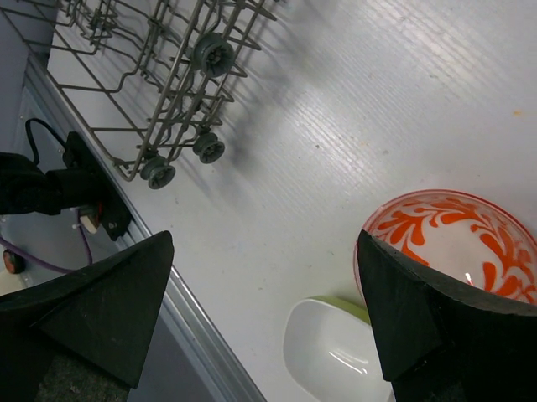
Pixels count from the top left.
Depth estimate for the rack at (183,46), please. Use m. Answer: Somewhere near 0.246 metres.
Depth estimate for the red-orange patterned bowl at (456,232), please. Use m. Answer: Somewhere near 0.241 metres.
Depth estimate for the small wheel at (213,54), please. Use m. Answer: Somewhere near 0.250 metres.
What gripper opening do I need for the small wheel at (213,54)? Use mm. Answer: Probably around 32 millimetres.
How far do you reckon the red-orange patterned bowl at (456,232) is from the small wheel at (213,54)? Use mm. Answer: It comes to 225 millimetres.
